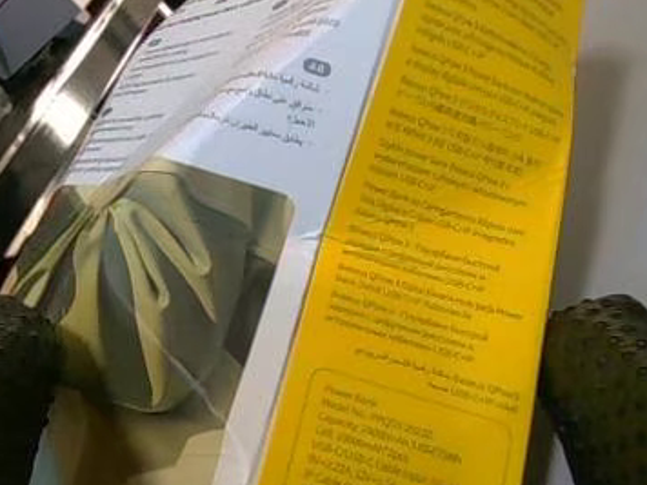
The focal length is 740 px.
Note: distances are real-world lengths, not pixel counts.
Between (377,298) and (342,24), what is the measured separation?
0.049 m

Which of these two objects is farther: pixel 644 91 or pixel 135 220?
pixel 644 91

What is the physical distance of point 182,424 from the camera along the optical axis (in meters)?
0.093

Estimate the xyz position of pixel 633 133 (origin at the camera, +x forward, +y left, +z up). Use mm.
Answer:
(140, -56, 20)

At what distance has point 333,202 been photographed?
101mm

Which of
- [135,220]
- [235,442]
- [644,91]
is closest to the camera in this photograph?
[235,442]

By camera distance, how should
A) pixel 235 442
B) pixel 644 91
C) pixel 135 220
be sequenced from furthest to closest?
pixel 644 91 > pixel 135 220 > pixel 235 442

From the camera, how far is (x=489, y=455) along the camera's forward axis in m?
0.089

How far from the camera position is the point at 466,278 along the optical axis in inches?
3.91

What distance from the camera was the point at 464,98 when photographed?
112mm

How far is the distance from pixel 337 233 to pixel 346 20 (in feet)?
0.131

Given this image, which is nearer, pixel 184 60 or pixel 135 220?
pixel 135 220

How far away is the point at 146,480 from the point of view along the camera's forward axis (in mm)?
91

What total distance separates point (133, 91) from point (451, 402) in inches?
4.18

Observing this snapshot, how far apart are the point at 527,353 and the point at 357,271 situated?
0.024m

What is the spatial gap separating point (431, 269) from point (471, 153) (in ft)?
0.068

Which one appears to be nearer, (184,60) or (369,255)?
(369,255)

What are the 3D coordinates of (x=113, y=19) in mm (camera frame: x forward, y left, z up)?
(1031, 301, 319)

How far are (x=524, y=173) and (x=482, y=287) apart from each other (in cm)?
2.1

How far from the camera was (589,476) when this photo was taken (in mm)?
84

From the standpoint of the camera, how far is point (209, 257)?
10.4 cm

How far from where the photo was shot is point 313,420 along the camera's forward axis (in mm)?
87

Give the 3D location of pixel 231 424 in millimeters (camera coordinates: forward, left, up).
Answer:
(90, 12, -23)
